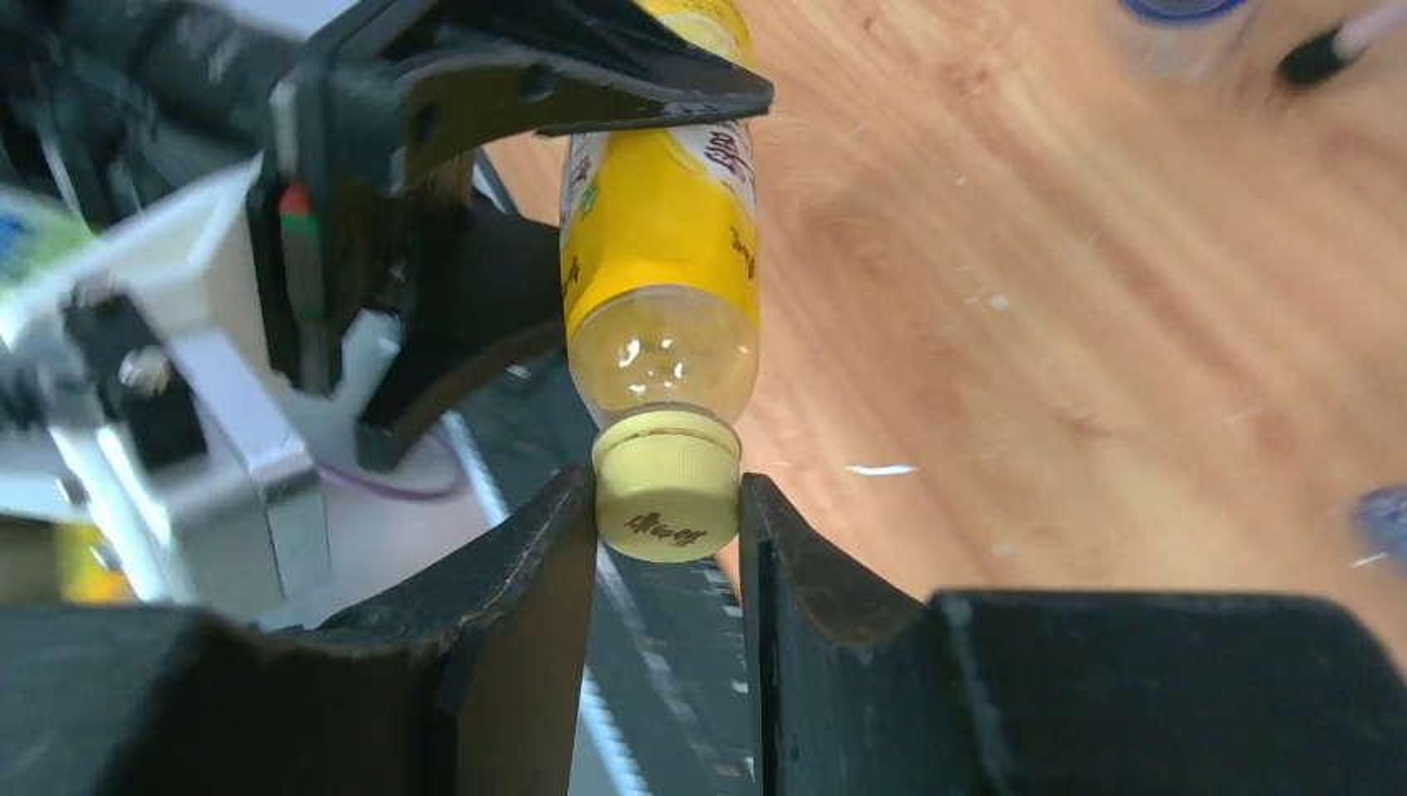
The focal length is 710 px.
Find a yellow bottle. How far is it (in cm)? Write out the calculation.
Location: (657, 183)
Edge pixels: (567, 346), (757, 340)
Span in the image = sqrt((757 - 567)**2 + (346 - 340)**2) = 190 px
Actual span ~ 4.4 cm
Distance from the camera = focal length * actual span / span in the image = 710 * 4.4 / 190 = 16.4 cm
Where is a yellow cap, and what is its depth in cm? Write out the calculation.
Location: (666, 455)
Edge pixels: (666, 408), (666, 561)
Span in the image = 561 - 408 = 153 px
Actual span ~ 3.1 cm
Distance from the camera = focal length * actual span / span in the image = 710 * 3.1 / 153 = 14.4 cm
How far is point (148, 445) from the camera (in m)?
0.096
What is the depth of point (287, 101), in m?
0.117
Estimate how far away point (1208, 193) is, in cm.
32.8
